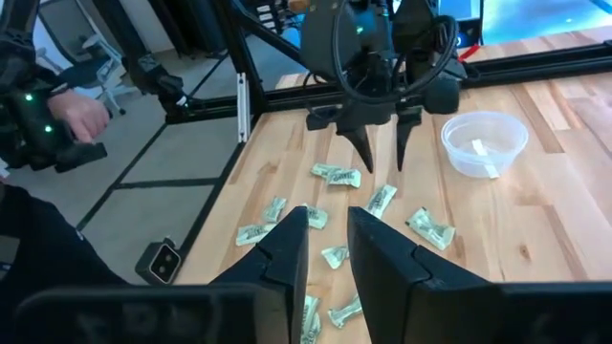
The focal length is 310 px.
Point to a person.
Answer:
(84, 115)

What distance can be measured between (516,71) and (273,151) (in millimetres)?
486

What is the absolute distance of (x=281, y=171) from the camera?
56.2 cm

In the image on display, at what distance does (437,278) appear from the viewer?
6.1cm

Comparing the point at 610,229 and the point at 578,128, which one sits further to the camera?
the point at 578,128

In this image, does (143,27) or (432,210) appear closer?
(432,210)

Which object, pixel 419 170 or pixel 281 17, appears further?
pixel 281 17

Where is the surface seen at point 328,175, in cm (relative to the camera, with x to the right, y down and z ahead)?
(4.1, 0.8, 51.7)

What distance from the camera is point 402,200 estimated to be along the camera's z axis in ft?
1.460

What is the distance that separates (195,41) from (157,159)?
202.0cm

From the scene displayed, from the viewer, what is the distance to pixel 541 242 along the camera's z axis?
1.149 ft

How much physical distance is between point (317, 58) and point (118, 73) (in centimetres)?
403.4

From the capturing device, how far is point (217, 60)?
362.7 centimetres

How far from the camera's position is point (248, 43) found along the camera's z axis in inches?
25.49

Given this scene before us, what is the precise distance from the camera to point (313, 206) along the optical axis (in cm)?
47.4

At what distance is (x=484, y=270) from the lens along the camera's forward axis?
13.51 inches

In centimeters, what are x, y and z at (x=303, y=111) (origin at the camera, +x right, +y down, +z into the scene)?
(0.0, -13.4, 70.6)

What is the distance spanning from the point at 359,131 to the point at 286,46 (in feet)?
1.042
